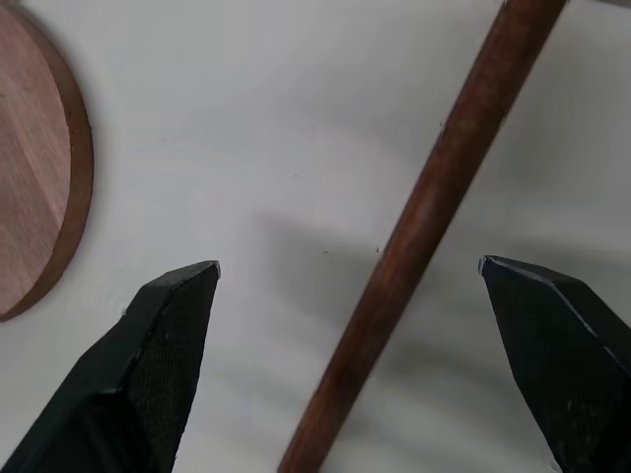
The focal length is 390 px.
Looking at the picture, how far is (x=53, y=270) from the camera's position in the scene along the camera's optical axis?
6.16 inches

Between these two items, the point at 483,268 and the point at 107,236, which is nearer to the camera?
the point at 483,268

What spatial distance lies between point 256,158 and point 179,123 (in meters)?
0.034

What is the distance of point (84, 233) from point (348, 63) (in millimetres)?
123

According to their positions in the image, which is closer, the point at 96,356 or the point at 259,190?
the point at 96,356

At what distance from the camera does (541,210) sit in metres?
0.114

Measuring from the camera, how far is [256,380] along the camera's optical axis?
138 mm

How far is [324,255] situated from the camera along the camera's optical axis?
0.449 feet

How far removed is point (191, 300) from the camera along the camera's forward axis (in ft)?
0.271

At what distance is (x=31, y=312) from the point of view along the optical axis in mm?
165

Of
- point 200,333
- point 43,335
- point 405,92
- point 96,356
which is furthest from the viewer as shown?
point 43,335

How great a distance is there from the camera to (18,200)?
151 millimetres

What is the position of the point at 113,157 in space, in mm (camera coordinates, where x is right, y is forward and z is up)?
(-78, 154, 32)

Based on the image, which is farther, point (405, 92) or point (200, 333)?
point (405, 92)

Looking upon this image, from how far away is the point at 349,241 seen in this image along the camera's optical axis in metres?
0.135

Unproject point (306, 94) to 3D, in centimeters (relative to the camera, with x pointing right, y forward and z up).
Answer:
(-0.1, 13.7, 5.0)

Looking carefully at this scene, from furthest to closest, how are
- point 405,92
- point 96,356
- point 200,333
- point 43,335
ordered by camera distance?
point 43,335
point 405,92
point 200,333
point 96,356

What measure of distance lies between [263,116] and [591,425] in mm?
125

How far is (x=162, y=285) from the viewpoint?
7.8cm

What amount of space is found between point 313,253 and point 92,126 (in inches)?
4.04

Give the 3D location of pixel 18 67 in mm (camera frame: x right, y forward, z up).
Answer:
(-112, 147, 65)

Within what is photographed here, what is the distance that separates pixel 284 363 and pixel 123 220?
8.5cm
